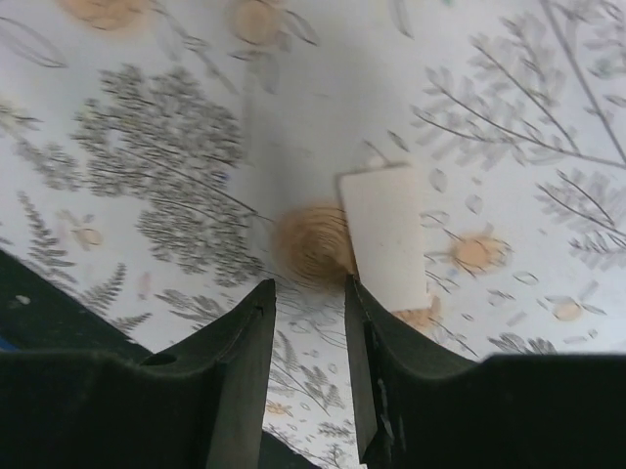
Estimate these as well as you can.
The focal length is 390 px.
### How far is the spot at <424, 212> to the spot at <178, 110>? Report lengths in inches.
3.3 in

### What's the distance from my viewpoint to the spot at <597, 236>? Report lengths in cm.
12.8 cm

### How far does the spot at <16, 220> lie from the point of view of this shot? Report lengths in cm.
14.7 cm

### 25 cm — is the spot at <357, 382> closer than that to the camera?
yes

